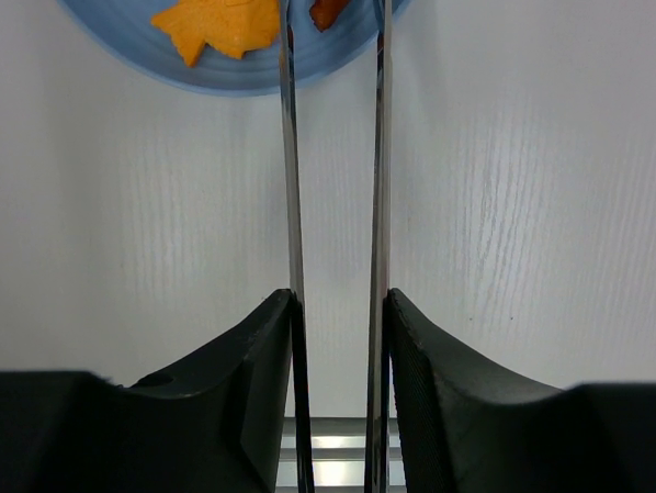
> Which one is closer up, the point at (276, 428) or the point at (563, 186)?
The point at (276, 428)
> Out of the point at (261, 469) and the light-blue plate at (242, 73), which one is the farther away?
The light-blue plate at (242, 73)
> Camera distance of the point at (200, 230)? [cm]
Approx. 24.8 cm
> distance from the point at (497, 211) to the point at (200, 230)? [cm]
Approx. 17.1 cm
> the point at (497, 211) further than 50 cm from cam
No
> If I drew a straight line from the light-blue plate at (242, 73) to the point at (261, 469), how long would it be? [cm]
Approx. 18.5 cm
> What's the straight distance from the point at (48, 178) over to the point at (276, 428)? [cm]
Approx. 21.2 cm
